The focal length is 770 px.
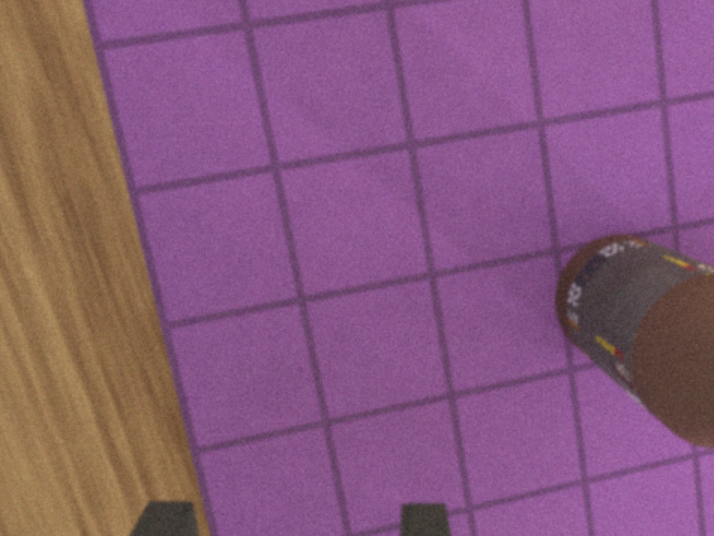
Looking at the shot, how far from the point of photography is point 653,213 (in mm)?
299

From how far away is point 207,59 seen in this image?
0.907 ft

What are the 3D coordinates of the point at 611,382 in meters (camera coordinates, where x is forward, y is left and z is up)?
(0.313, -0.106, -0.048)

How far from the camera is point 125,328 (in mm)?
296

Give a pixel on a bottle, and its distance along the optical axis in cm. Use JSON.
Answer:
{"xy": [708, 353], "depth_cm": 20.3}

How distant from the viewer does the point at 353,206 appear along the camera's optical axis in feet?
0.95

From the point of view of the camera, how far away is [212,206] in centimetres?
28.7

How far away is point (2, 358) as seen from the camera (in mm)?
295

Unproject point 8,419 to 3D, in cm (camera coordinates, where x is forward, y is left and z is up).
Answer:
(30.0, 12.7, -5.6)

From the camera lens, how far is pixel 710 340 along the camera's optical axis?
204 mm

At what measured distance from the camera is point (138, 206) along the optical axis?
286mm
